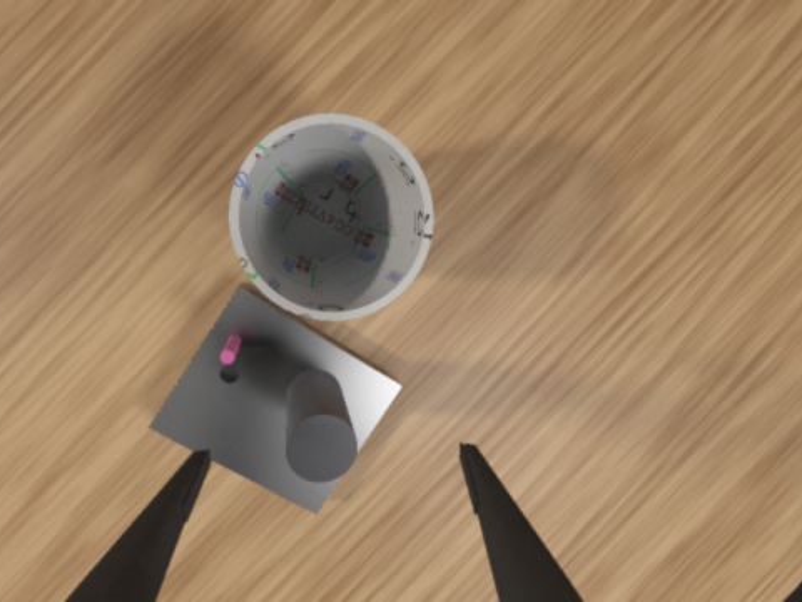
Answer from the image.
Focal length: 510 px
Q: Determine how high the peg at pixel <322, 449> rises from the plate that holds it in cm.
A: About 6 cm
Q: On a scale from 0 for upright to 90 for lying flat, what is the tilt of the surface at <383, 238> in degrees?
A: About 8°
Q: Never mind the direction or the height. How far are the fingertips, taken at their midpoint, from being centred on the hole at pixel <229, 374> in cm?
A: About 4 cm
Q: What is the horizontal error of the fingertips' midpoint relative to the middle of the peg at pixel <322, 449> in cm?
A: About 1 cm
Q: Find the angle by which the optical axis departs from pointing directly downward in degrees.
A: About 15°
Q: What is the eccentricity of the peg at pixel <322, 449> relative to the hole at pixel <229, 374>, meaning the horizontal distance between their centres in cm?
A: About 4 cm
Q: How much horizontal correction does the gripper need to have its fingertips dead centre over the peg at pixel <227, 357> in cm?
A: About 4 cm
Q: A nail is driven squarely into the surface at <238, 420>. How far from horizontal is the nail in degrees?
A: About 90°
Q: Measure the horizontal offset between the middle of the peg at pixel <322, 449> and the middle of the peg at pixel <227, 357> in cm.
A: About 4 cm
